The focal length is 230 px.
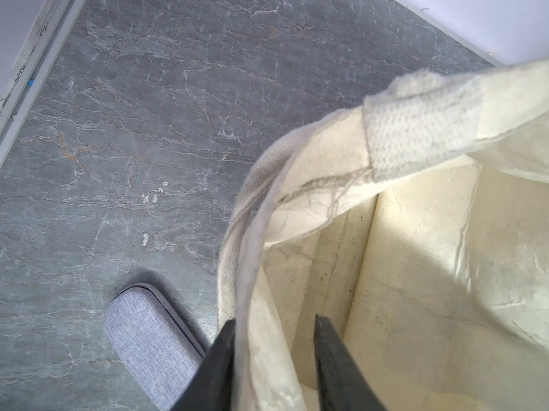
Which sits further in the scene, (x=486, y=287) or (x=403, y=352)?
(x=403, y=352)

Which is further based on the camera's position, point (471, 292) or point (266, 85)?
point (266, 85)

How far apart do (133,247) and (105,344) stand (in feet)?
0.35

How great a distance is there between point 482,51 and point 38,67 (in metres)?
0.72

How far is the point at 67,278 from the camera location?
0.862 ft

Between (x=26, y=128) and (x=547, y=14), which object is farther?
(x=547, y=14)

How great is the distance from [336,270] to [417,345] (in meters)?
0.12

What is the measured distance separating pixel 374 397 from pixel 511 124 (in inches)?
3.22

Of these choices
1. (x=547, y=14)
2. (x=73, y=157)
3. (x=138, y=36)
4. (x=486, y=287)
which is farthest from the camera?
(x=547, y=14)

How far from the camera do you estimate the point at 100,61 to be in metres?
0.28

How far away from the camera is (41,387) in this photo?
0.25 metres

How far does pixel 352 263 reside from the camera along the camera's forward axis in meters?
0.33

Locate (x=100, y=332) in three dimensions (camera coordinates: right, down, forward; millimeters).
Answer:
(-200, 137, 267)

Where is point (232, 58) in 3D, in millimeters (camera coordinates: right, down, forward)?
(-58, -192, 319)

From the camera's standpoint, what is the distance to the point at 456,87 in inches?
2.81

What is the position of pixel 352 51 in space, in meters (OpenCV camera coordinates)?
(0.122, -0.227, 0.362)

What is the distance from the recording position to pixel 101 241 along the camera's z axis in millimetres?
272

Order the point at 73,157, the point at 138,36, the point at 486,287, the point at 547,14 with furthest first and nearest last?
1. the point at 547,14
2. the point at 138,36
3. the point at 73,157
4. the point at 486,287

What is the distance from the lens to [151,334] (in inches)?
9.75

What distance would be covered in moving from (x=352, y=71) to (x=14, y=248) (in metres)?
0.49

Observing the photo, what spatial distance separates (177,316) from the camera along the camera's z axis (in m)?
0.27

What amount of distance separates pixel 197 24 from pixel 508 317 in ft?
1.58

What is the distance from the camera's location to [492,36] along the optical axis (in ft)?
1.37
